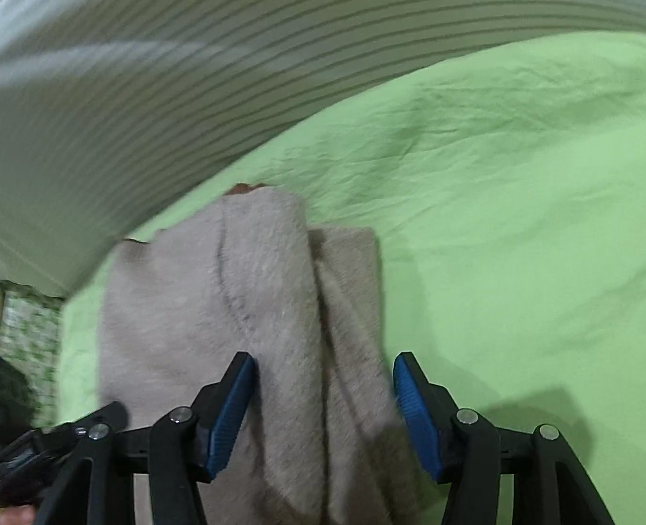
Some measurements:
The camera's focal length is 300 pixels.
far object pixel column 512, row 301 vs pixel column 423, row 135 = pixel column 423, row 135
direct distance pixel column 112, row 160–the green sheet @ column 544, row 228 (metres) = 0.300
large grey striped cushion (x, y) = column 181, row 83
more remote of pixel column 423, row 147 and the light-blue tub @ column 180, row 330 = No light-blue tub in view
